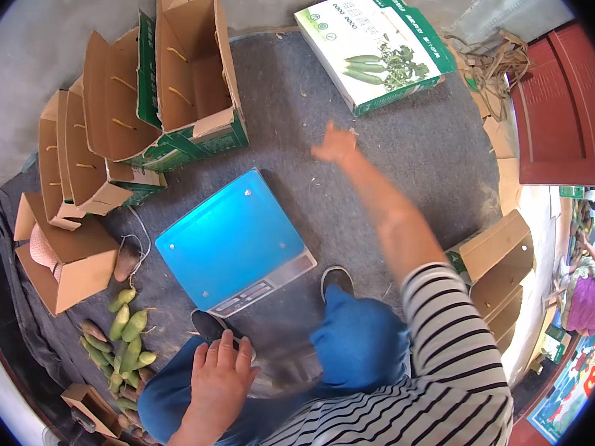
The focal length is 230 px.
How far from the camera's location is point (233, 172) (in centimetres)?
61.1

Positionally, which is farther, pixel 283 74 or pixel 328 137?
pixel 283 74

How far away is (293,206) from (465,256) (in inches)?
18.56

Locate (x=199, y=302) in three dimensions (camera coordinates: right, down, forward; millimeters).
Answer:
(-257, 214, 541)

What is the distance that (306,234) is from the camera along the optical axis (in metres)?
0.634

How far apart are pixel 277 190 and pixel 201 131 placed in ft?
1.177

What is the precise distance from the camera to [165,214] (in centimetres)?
61.1

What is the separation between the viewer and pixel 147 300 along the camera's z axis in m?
0.622

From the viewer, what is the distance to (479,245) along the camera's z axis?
1.452 feet

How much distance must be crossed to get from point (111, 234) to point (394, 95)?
0.978 m

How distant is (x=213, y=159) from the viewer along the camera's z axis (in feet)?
1.976

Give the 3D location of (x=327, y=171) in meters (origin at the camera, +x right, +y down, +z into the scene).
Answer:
(0.085, -0.144, 0.627)

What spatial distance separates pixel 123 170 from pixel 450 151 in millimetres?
971

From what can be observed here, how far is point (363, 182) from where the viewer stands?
0.386m

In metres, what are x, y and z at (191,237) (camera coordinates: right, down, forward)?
(-0.261, 0.038, 0.520)

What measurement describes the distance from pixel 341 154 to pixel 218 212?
0.305 m

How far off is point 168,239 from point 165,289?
228 mm

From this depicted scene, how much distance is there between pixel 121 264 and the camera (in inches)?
21.72

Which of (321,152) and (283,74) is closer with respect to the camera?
(321,152)

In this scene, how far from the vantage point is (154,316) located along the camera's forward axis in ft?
2.087

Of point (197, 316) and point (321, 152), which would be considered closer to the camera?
point (321, 152)
